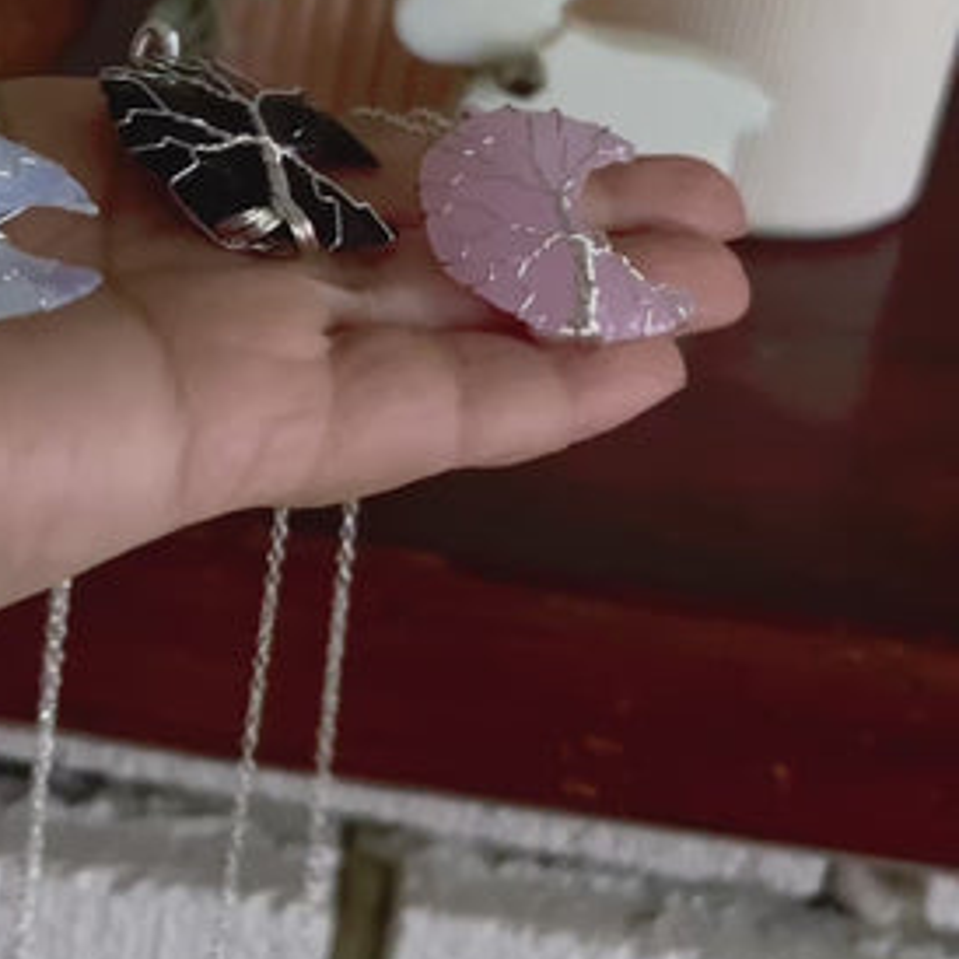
true length of the black obsidian pendant seen at <239, 152>: 3.9 centimetres
the black obsidian pendant seen at <239, 152> depth value: 36.9 centimetres
